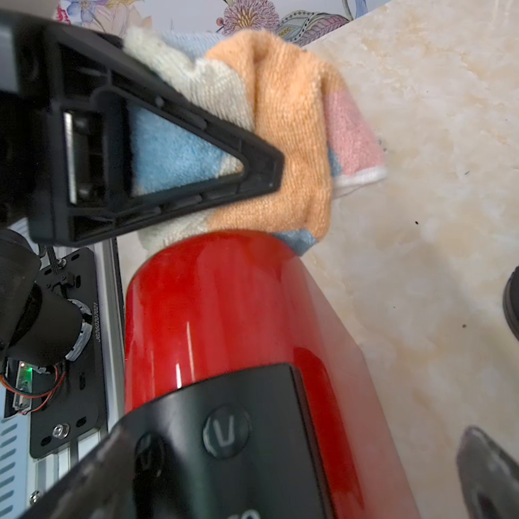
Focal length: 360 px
* **TCP line-up move for the striped cloth seen at (288, 123) (millimetres; positive means right and down):** [-4, -68]
* **end effector approach distance the striped cloth seen at (288, 123) (millimetres):** 66
